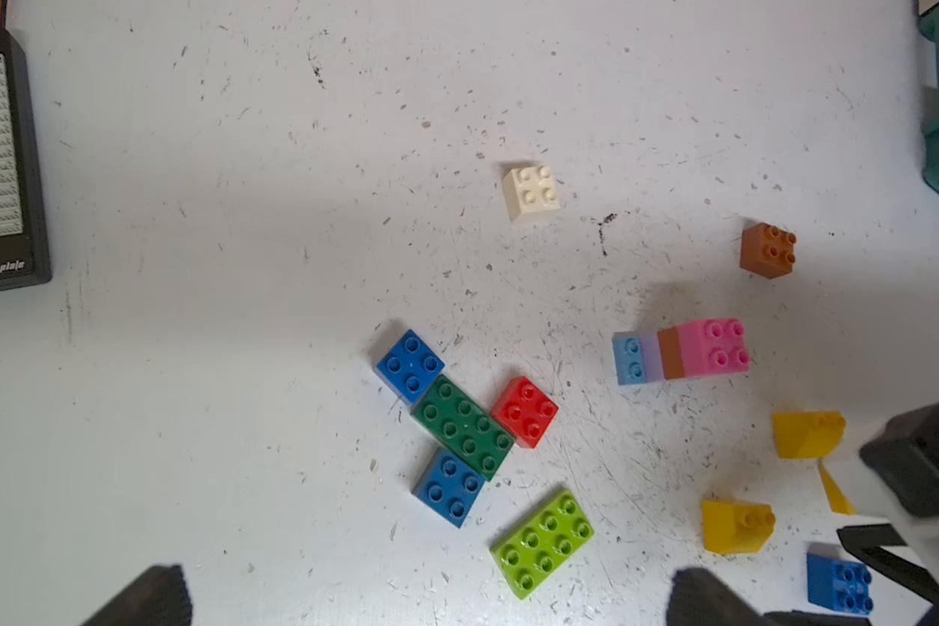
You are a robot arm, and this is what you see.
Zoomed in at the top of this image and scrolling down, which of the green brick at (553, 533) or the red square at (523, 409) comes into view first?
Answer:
the red square
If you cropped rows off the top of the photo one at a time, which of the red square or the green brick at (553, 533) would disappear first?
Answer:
the red square
